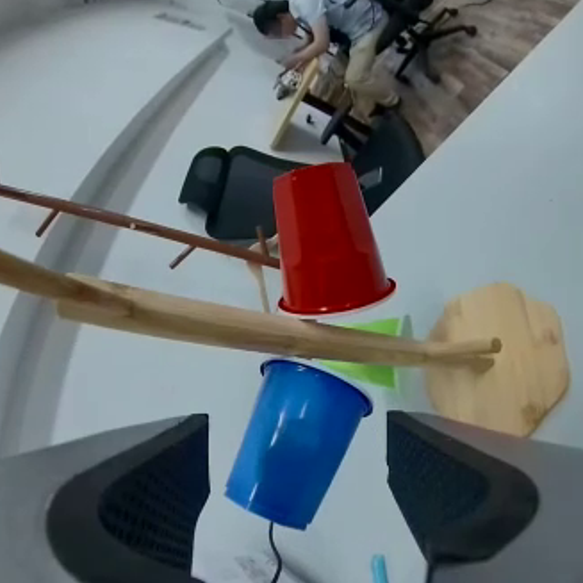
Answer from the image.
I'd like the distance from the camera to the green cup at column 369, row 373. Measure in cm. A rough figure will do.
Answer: 21 cm
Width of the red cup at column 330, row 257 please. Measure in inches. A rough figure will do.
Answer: 2 in
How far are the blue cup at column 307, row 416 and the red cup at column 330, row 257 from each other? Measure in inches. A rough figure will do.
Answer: 3 in
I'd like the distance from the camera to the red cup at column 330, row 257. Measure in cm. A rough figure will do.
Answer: 13 cm
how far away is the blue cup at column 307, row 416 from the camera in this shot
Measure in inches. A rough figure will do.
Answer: 4 in
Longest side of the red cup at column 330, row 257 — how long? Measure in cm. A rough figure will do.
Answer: 7 cm
